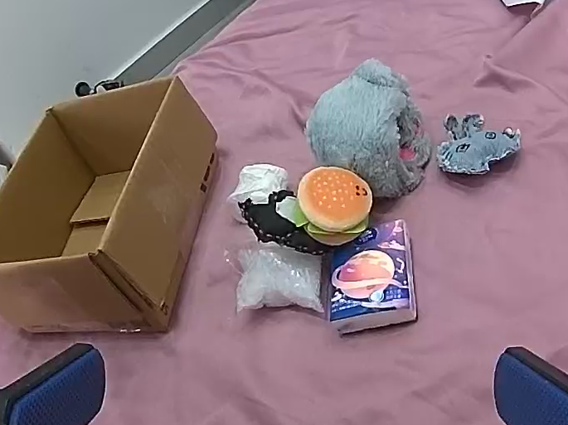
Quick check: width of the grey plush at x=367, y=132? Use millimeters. My estimate is 93 millimeters.
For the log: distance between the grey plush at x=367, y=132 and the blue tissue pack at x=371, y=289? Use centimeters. Straight line: 10.8 centimeters.
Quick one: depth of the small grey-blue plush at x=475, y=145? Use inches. That's 16.5 inches.
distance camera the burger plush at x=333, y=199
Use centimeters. Estimated at 39.2 centimeters.
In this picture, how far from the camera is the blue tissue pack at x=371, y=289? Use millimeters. 369 millimeters, roughly.
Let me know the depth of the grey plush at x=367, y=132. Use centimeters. About 41.1 centimeters from the camera.
